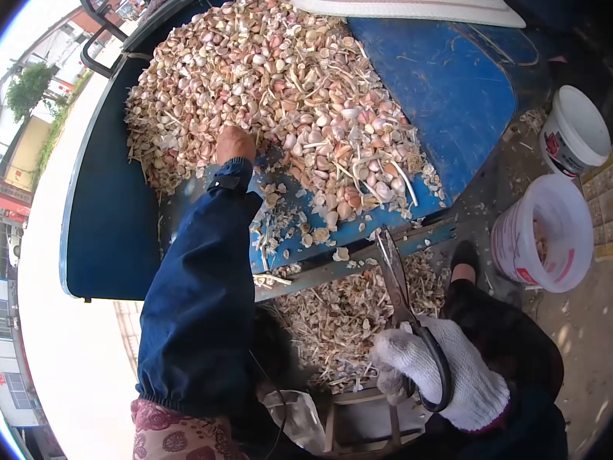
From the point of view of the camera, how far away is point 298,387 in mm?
682

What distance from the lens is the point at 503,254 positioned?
1.549ft

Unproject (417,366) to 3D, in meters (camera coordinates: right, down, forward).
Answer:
(0.080, 0.096, 0.133)

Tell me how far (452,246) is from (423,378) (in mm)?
614

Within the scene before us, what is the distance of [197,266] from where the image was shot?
0.219 meters

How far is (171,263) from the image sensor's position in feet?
0.721

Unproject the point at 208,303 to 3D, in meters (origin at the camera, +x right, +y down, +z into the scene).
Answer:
(-0.092, 0.069, 0.200)

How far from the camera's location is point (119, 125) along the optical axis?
433 millimetres

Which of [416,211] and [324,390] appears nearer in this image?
[416,211]

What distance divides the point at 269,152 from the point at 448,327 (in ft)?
1.361

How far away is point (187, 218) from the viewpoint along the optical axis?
27.2 cm

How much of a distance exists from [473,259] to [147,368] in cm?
79.0

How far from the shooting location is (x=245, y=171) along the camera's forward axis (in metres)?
0.337

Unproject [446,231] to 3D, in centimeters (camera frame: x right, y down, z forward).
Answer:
(21.7, 0.1, 31.8)

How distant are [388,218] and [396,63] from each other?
0.245m

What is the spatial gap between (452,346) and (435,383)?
0.106ft

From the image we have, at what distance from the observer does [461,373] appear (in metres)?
0.119

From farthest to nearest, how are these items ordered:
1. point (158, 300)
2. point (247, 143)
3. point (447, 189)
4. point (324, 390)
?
1. point (324, 390)
2. point (247, 143)
3. point (447, 189)
4. point (158, 300)

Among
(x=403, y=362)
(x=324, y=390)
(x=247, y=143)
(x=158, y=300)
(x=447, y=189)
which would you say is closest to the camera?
(x=403, y=362)

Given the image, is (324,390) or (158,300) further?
(324,390)

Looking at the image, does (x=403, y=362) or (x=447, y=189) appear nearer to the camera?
(x=403, y=362)

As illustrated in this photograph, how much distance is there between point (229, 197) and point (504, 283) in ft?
2.573

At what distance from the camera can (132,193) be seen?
45.9 cm
